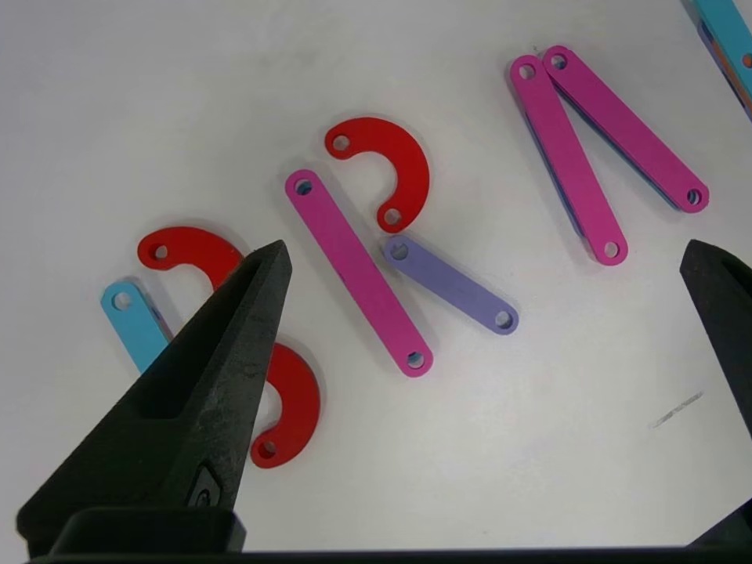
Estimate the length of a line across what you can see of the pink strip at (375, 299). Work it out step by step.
Real size ≈ 13.1 cm
Edges: (293, 172), (423, 373)
Size in pixels = √((423 − 293)² + (373 − 172)²) = 239 px
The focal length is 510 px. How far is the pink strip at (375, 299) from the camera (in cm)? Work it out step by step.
Depth = focal length × real size / size in pixels = 510 × 13.1 / 239 = 28.0 cm
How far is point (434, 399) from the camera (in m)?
0.291
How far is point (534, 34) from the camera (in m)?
0.299
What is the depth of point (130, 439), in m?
0.071
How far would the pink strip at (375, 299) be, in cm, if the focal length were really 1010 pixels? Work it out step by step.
Depth = focal length × real size / size in pixels = 1010 × 13.1 / 239 = 55.4 cm
